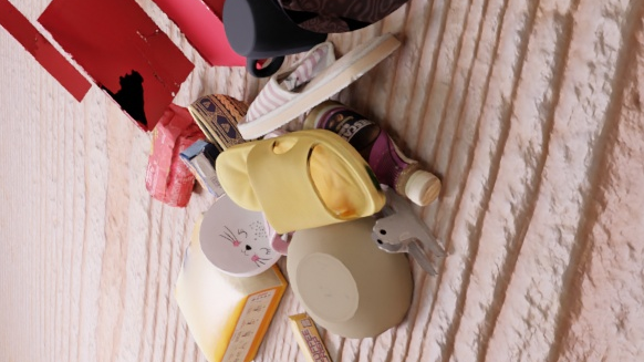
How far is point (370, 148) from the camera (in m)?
1.02
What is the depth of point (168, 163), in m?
1.43
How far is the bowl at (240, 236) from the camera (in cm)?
129.2
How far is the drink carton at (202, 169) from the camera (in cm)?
134.8
